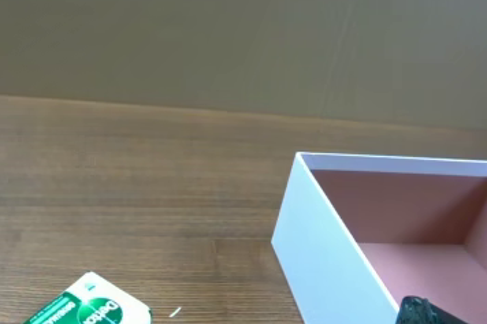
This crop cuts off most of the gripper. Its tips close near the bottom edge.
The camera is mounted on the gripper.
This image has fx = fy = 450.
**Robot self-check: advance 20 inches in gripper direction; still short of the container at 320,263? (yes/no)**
No

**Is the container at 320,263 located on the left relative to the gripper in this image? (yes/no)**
No

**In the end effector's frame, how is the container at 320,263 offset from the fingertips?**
Right by 3.6 inches / down by 4.7 inches / forward by 6.5 inches

